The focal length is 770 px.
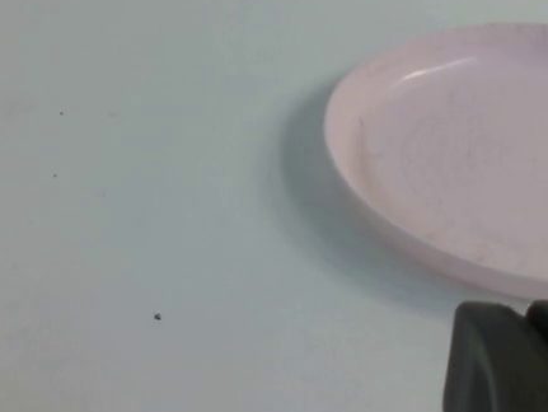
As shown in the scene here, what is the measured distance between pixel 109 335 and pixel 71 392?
0.090 feet

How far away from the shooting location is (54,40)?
18.22 inches

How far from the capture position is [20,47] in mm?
457

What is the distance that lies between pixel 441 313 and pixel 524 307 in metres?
0.029

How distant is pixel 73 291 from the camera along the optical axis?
0.998 ft

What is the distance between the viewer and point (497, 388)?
0.287 feet

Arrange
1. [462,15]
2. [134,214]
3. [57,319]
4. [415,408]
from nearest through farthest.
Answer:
[415,408] → [57,319] → [134,214] → [462,15]

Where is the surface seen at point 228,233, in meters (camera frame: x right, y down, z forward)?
(-0.020, 0.012, 0.329)

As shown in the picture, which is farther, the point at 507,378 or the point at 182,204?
the point at 182,204

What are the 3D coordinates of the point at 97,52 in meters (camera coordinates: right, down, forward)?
(-0.104, -0.091, 0.451)

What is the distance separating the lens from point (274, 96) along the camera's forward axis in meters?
0.410

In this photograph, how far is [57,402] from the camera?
0.866 ft

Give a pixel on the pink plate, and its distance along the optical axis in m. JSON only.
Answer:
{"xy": [412, 246], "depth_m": 0.301}

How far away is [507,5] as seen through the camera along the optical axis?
0.475 metres

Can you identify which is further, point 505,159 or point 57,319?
point 505,159

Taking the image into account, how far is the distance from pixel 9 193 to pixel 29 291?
0.222 ft

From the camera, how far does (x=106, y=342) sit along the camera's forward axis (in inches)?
11.18

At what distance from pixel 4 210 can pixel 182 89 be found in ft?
0.403
